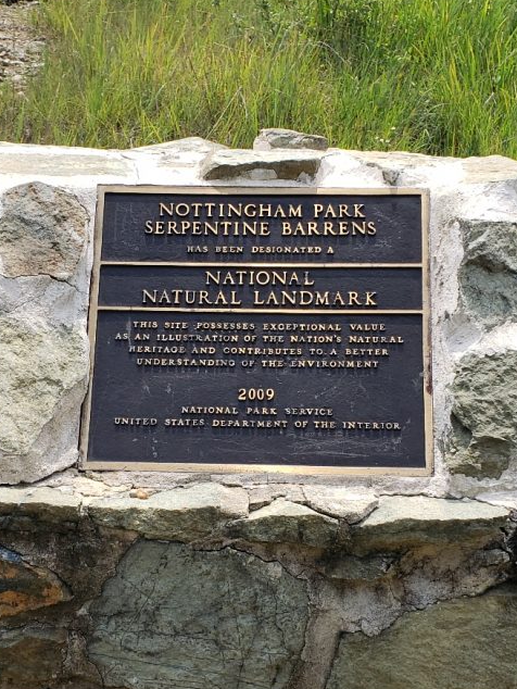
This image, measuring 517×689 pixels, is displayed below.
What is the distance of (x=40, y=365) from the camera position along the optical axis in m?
2.36

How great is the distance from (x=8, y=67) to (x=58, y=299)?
13.2 feet

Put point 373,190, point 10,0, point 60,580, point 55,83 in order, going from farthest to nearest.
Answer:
point 10,0
point 55,83
point 373,190
point 60,580

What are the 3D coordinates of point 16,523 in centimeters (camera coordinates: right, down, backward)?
(-54, 40, -216)

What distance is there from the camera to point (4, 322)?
239cm

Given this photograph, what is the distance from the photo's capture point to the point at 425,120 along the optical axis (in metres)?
5.18

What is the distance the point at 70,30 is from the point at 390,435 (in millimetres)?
4497

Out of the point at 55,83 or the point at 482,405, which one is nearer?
the point at 482,405

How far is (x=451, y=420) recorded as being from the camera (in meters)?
2.30

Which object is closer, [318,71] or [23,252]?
[23,252]

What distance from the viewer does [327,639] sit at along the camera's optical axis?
2.22 m

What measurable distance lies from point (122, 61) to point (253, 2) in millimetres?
1315

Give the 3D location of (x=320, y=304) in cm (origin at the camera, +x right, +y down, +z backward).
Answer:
(16, -10, -251)

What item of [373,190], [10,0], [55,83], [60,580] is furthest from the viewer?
[10,0]

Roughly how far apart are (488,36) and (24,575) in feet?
14.9

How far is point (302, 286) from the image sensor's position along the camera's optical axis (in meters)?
2.53

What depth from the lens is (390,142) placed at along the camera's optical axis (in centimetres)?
505

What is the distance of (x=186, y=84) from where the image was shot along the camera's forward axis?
5161 mm

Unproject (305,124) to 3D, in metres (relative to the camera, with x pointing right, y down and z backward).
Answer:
(0.23, -1.10, -5.06)

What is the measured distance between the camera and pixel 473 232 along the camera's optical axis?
2442mm

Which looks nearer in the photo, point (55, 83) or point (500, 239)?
point (500, 239)

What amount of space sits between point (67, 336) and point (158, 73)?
3.13 m

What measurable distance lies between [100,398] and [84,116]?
3.09 meters
